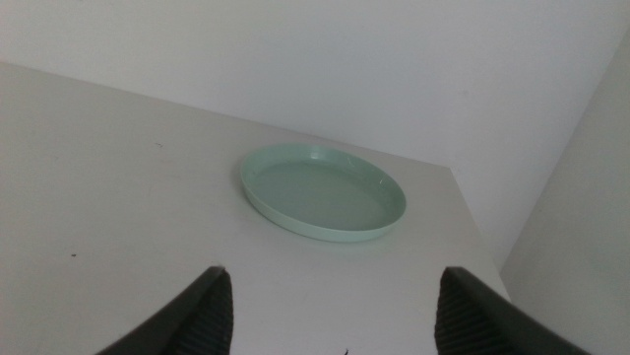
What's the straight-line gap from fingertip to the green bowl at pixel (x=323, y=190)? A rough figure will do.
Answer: 395 mm
